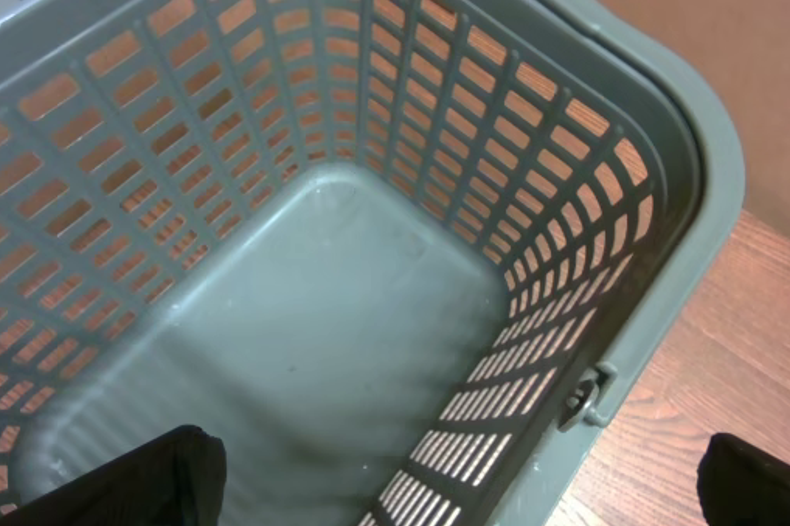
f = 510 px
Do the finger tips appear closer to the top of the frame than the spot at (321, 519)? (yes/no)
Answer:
yes
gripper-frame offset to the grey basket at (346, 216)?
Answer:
4.0 inches left / 3.2 inches down / 14.6 inches forward
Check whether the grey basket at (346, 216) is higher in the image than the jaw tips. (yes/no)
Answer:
yes
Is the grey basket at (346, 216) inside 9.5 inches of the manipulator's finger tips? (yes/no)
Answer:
no
